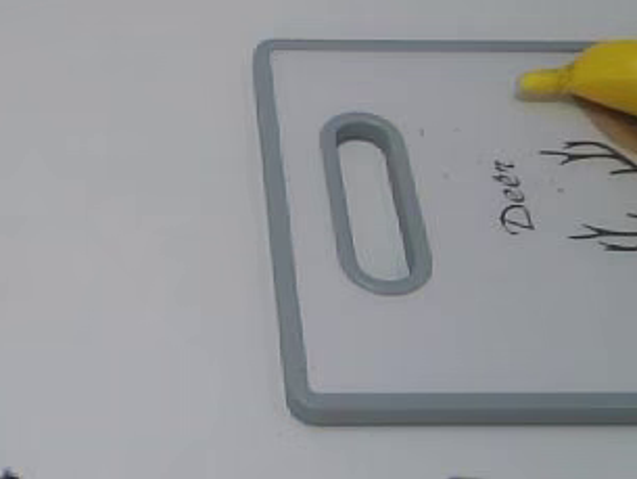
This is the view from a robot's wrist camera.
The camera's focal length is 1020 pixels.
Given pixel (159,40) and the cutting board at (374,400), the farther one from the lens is pixel (159,40).
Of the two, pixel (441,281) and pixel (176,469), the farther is pixel (441,281).
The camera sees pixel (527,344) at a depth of forty-two centimetres.
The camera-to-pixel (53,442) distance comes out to thirty-seven centimetres.
